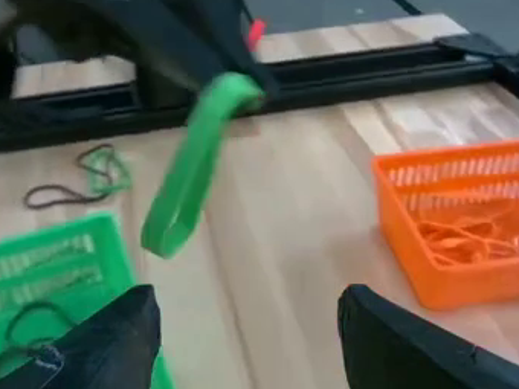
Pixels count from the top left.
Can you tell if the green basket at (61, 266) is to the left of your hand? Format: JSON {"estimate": true}
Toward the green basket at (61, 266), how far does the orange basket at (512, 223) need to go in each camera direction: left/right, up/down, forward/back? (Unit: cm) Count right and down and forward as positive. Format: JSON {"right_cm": -33.7, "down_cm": 3.0, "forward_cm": -4.0}
